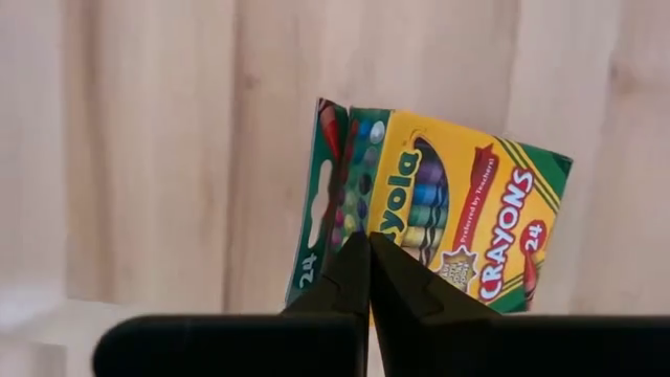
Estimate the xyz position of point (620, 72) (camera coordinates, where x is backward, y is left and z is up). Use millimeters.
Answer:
(-161, -136, 57)

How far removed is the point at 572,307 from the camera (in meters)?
0.18

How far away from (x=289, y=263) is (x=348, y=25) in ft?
0.41

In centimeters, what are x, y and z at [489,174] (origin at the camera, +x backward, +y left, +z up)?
(-12.3, -5.5, 0.6)

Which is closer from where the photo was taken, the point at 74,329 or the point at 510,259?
the point at 510,259

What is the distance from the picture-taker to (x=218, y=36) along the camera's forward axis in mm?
171

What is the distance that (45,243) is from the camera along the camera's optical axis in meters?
0.19

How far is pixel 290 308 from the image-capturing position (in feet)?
0.20

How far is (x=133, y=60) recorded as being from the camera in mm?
175

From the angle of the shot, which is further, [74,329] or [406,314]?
[74,329]

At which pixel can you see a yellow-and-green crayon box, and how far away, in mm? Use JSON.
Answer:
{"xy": [450, 211], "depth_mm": 120}

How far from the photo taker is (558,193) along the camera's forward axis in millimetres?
138

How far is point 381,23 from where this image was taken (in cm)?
16.6

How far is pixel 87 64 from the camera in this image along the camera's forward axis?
6.97 inches

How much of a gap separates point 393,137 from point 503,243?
0.214 feet

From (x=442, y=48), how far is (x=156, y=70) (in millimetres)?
146

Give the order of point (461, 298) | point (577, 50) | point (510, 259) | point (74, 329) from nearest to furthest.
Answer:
point (461, 298) < point (510, 259) < point (577, 50) < point (74, 329)

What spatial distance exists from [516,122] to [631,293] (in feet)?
0.35
